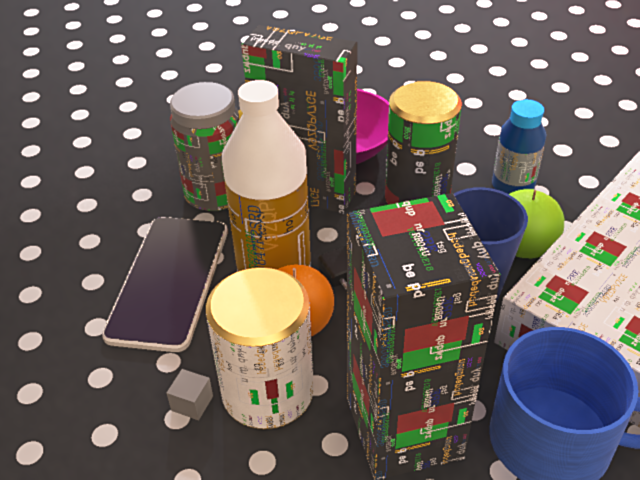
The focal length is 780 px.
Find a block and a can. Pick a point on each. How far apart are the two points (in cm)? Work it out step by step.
Block: pixel (190, 394), depth ≈ 59.9 cm
Can: pixel (421, 141), depth ≈ 70.4 cm
Gap in the image plane ≈ 28.4 cm
Depth gap = 70.4 - 59.9 = 10.5 cm
Distance = sqrt(gap in the image plane^2 + depth gap^2) = sqrt(28.4^2 + 10.5^2) = 30.3 cm
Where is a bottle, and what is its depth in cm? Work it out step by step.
Position in the image: (266, 184)
Edge pixels: (224, 177), (306, 172)
Apparent size = sqrt((306 - 224)^2 + (177 - 172)^2) = 82 px
Actual size ≈ 6.6 cm
Depth = focal length * actual size / apparent size = 780 * 6.6 / 82 = 62.8 cm
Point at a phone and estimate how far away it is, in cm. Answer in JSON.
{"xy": [166, 285], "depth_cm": 70.5}
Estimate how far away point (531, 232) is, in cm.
69.0
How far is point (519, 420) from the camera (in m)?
0.531
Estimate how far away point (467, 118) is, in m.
0.896
